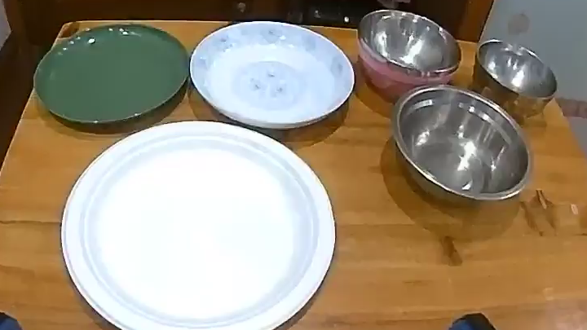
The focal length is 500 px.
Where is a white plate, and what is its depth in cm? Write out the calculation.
Location: (198, 232)
Edge pixels: (61, 235), (334, 235)
Apparent size = 334 - 61 = 273 px
Actual size ~ 22.9 cm
Depth = focal length * actual size / apparent size = 500 * 22.9 / 273 = 41.9 cm
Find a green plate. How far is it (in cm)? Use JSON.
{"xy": [112, 73], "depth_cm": 55.7}
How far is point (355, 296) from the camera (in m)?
0.395
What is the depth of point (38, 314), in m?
0.376
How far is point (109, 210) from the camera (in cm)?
43.5
